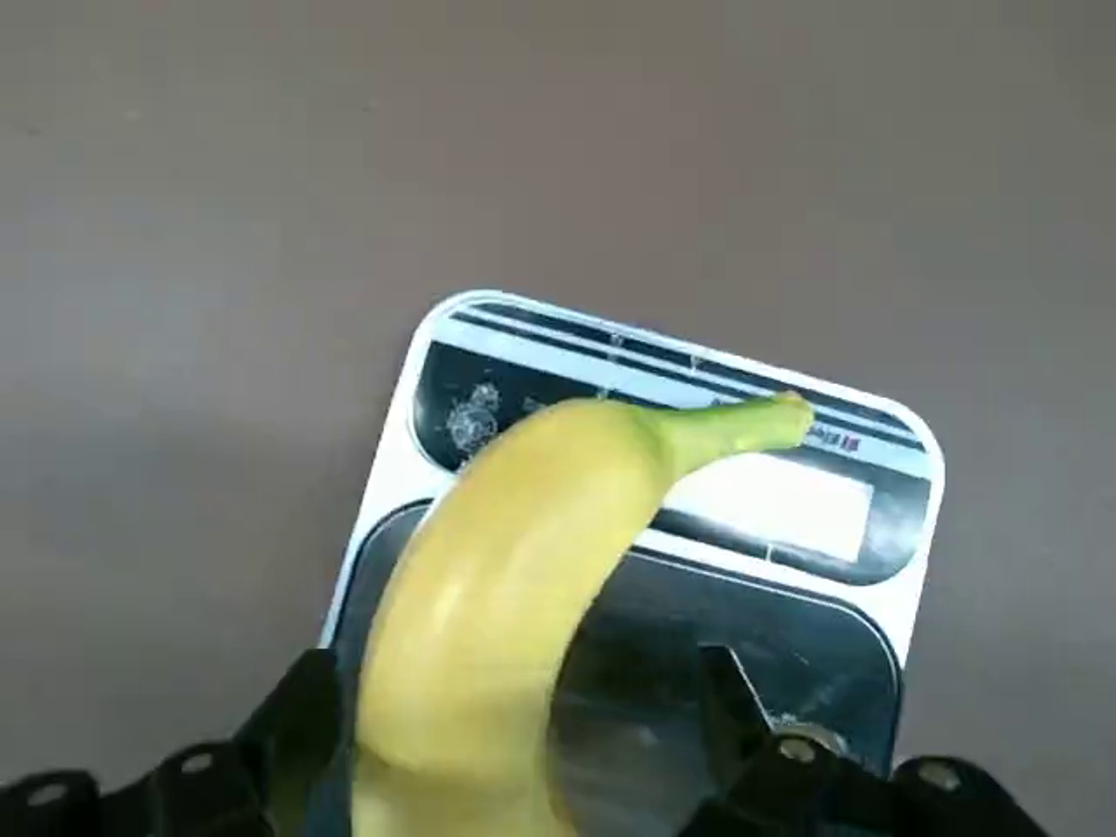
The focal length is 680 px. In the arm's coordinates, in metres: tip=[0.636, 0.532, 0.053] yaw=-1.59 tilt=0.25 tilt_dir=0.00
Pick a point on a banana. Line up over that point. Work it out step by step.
Banana: pixel (506, 565)
Spot straight below the gripper: (523, 657)
Error right in the image: about 0.000 m
Error up in the image: about 0.023 m
Image right, in the arm's axes = (cos(yaw), sin(yaw)) = (cos(-1.59), sin(-1.59)) = (-0.019, -1.000)
Image up, in the arm's axes = (-sin(yaw), cos(yaw)) = (1.000, -0.019)
Move = error right * image right + error up * image up = 0.000 * (-0.019, -1.000) + 0.023 * (1.000, -0.019) = (0.023, 0.000) m
Goal = tip + move = (0.636, 0.532) + (0.023, 0.000) = (0.659, 0.532) m
Distance to move = sqrt(0.023^2 + 0.000^2) = 0.023 m
Lined up before the move (within 0.02 m)? 0.023 >= 0.02, so no
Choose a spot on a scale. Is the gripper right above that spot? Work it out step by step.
Scale: pixel (785, 557)
Spot straight below the gripper: (523, 657)
Error right in the image: about 0.069 m
Error up in the image: about 0.020 m
Image right, in the arm's axes = (cos(yaw), sin(yaw)) = (cos(-1.59), sin(-1.59)) = (-0.019, -1.000)
Image up, in the arm's axes = (-sin(yaw), cos(yaw)) = (1.000, -0.019)
Move = error right * image right + error up * image up = 0.069 * (-0.019, -1.000) + 0.020 * (1.000, -0.019) = (0.019, -0.069) m
Goal = tip + move = (0.636, 0.532) + (0.019, -0.069) = (0.655, 0.463) m
Distance to move = sqrt(0.019^2 + (-0.069)^2) = 0.072 m
Lined up (within 0.02 m)? 0.072 >= 0.02, so no
